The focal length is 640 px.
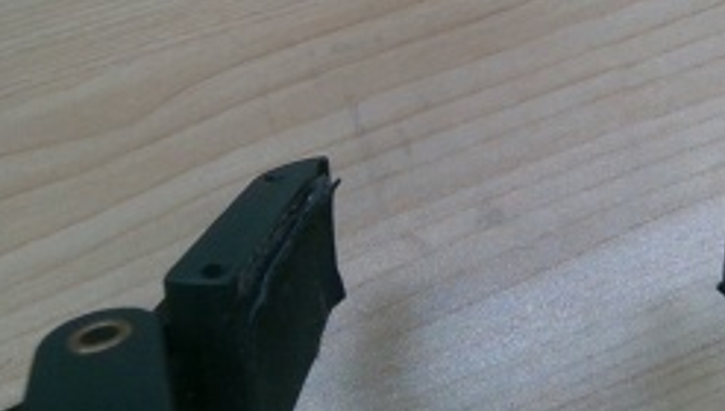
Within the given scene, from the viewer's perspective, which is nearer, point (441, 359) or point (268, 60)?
point (441, 359)

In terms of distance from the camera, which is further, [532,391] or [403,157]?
[403,157]

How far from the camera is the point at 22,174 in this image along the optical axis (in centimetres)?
16.1

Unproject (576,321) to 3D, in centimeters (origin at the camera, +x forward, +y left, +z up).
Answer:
(12.2, -4.2, -2.3)

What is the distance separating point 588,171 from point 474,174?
0.99 inches

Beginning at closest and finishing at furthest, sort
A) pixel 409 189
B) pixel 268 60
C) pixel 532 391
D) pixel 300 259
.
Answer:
pixel 300 259 → pixel 532 391 → pixel 409 189 → pixel 268 60

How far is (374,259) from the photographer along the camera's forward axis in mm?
135

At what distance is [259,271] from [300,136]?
77 mm

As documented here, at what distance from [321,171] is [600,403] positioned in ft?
0.221

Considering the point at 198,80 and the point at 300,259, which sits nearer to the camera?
the point at 300,259

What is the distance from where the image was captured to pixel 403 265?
5.26 inches

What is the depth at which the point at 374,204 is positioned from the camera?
14.0 cm

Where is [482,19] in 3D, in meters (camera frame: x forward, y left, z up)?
(0.154, -0.030, 0.046)

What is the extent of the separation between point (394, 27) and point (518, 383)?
8.9 cm

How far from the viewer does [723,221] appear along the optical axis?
0.123 metres

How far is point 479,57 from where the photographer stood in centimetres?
15.0

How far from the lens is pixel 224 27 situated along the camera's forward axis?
167 mm

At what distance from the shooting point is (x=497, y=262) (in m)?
0.130

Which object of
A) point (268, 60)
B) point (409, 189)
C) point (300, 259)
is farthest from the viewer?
point (268, 60)

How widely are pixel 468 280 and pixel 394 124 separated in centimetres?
4.1

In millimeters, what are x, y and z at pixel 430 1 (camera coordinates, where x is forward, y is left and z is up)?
(159, -17, 52)

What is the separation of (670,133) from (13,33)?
0.550 ft

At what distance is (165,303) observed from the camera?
74 millimetres
